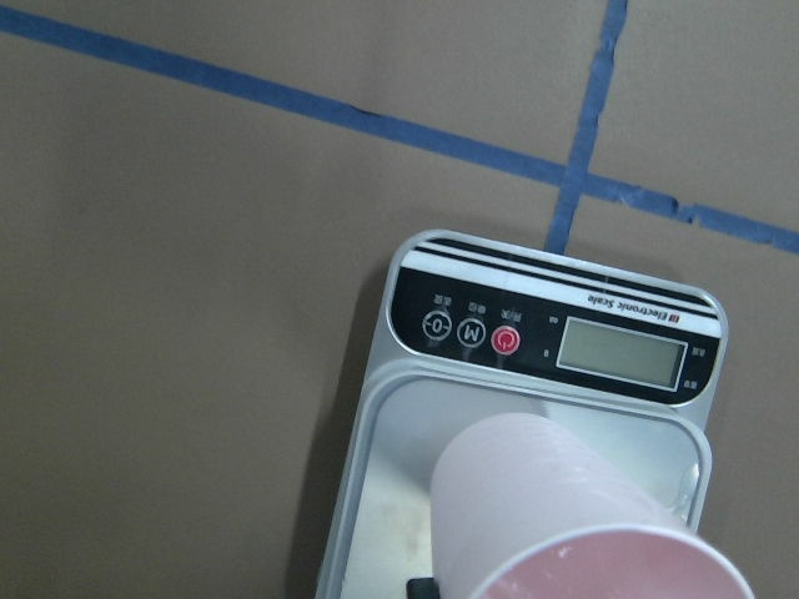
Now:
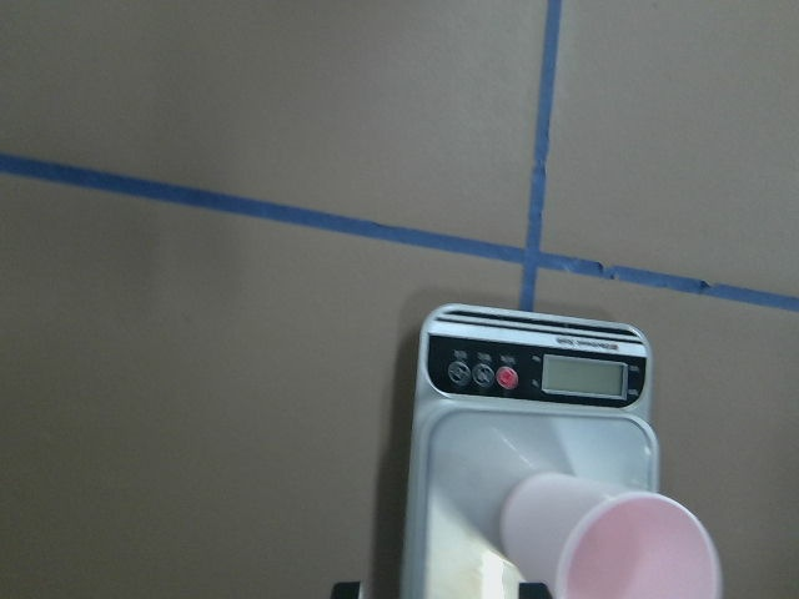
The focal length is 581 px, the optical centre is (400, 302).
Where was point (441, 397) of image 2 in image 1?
[405, 355]
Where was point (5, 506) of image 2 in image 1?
out of view
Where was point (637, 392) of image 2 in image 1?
[697, 386]
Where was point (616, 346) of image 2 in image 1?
[677, 317]
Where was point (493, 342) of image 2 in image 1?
[494, 289]
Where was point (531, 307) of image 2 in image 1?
[562, 248]
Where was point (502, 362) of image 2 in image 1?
[503, 319]
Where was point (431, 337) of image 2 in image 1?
[402, 271]
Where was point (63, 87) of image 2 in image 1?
out of view
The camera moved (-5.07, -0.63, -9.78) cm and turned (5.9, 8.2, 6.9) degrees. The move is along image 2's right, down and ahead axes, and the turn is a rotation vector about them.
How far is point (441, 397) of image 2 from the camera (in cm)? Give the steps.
In image 1: (405, 355)
Lens distortion: small
Without the rotation = (405, 355) rotated by (-5.9, -8.2, -6.9) degrees = (331, 421)
Parallax in x = 331 - 441 = -110 px
Pixels from centre = 331 - 400 = -69 px
Depth = (focal length * move right - pixels from centre * move ahead) / parallax = (581 * (-5.07) - (-69) * (-9.78)) / (-110) = (-2945.67 - 674.82) / (-110) = -3620.49 / (-110) = 32.9 cm
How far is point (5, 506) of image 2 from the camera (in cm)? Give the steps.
In image 1: out of view, so can't triangulate
Depth ≈ 30.4 cm
